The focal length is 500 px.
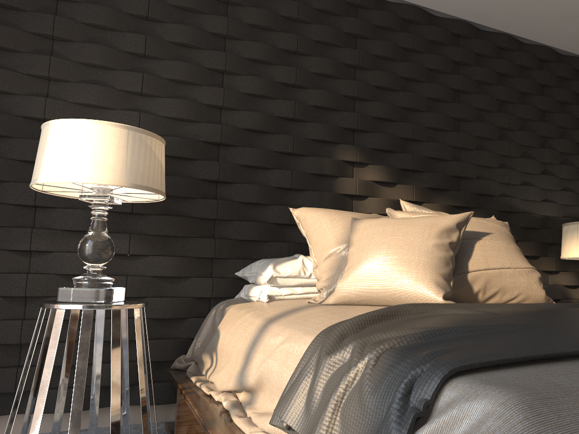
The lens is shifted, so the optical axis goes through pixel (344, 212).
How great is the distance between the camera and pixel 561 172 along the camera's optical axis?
12.2 feet

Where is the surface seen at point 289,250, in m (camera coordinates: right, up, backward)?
(-0.30, -0.21, -2.70)

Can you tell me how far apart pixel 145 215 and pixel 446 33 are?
7.42 ft

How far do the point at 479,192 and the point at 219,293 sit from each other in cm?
183

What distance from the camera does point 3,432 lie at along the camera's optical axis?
2.14 m

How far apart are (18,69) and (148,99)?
1.82 feet

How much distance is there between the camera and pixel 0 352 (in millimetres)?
2114

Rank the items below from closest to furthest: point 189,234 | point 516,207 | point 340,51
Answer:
point 189,234, point 340,51, point 516,207

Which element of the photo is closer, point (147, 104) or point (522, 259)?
point (522, 259)

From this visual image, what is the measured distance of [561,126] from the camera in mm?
3772

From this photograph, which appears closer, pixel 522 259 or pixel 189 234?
pixel 522 259

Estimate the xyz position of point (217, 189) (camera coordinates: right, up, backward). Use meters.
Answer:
(-0.66, 0.12, -2.61)

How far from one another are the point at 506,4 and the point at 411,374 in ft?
9.90

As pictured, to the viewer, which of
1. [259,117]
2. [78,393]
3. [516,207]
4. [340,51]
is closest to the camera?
[78,393]

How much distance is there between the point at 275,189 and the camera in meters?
2.72

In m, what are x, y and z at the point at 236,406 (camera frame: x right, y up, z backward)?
(-0.35, -0.63, -1.62)

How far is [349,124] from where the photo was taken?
2.95 meters

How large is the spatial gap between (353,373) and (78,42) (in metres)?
2.18

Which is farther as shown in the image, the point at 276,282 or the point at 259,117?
the point at 259,117

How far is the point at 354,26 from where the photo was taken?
3033 millimetres

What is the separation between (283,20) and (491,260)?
1.82 m

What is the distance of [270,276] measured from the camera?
7.07ft

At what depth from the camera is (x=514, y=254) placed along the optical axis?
6.73 ft
